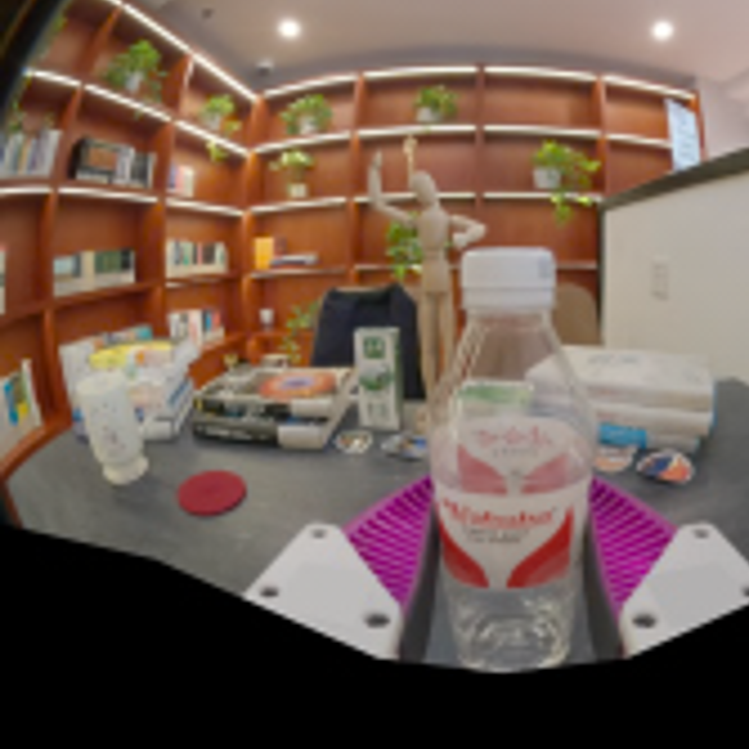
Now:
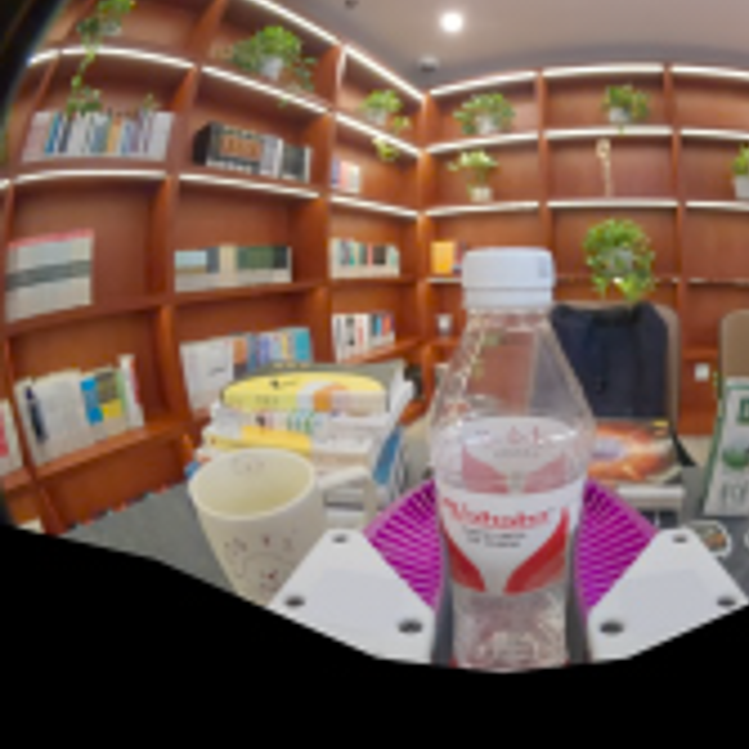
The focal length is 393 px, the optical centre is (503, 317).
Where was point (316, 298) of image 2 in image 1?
[154, 297]
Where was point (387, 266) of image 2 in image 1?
[216, 264]
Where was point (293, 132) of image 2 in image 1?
[143, 141]
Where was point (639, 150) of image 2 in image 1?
[446, 145]
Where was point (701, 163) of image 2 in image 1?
[504, 157]
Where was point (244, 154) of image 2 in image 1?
[104, 165]
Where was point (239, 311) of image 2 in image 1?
[97, 313]
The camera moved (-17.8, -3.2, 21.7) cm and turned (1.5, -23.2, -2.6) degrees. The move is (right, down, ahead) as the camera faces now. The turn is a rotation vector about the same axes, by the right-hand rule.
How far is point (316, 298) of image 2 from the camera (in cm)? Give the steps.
In image 1: (154, 297)
Lens distortion: too large to triangulate
Estimated depth ≈ 168.9 cm
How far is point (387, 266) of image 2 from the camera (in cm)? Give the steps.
In image 1: (216, 264)
Lens distortion: too large to triangulate
Estimated depth ≈ 231.0 cm
